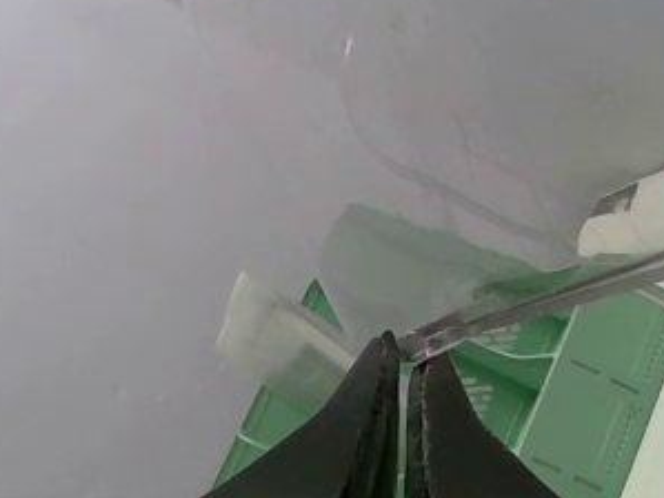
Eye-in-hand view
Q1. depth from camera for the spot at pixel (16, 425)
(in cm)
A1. Roughly 96.6 centimeters.

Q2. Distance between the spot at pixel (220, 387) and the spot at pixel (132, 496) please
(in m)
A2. Roughly 0.148 meters.

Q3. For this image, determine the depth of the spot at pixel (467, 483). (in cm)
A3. Roughly 8.4 centimeters.

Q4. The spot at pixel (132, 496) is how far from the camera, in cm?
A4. Roughly 97.1 centimeters.

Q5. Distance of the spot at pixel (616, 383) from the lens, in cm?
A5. Roughly 65.6 centimeters.

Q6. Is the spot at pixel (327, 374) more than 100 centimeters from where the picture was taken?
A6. No.

